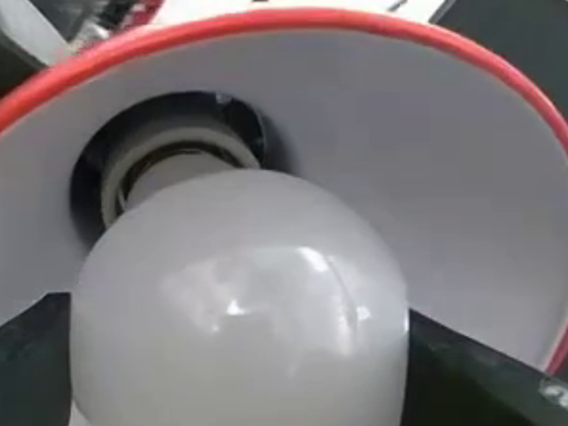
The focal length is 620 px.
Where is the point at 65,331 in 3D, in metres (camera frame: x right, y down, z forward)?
(-0.033, 0.018, 0.089)

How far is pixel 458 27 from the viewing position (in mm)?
1568

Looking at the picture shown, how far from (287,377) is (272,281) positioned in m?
0.013

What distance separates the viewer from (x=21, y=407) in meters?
0.071

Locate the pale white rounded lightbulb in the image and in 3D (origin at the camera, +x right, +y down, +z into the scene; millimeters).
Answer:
(236, 348), at (-7, 18, 82)

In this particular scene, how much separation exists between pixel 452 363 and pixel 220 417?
30 mm

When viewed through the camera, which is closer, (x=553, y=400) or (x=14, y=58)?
(x=553, y=400)

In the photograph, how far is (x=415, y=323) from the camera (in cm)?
9.8

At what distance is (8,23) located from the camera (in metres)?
0.185

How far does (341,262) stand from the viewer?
0.088m

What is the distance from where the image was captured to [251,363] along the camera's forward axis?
0.271ft

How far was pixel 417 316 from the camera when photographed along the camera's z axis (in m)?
0.101

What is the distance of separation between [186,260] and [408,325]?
0.116 ft

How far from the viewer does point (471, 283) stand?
0.498 ft

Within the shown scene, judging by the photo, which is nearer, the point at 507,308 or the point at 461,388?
the point at 461,388

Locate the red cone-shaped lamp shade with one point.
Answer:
[509, 159]

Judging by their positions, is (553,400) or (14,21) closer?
(553,400)

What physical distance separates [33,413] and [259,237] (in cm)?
3.8

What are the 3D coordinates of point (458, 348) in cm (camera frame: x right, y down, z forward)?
(2.2, 1.8, 8.8)
